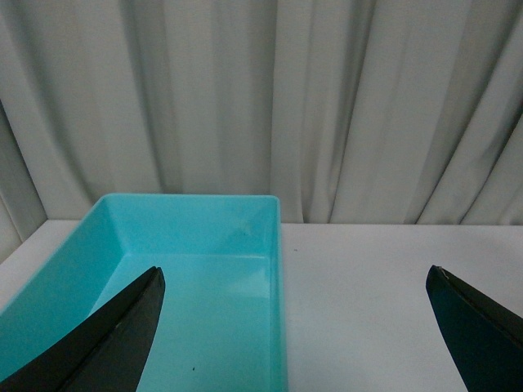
Relative to the gripper, how far over to the left or right is the teal bin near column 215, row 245 (millimetres)? Count right as positive.
-75

If the end effector travels 200 millimeters straight along where it's pointed, does it stop short of the teal bin? (Y/N)
Y

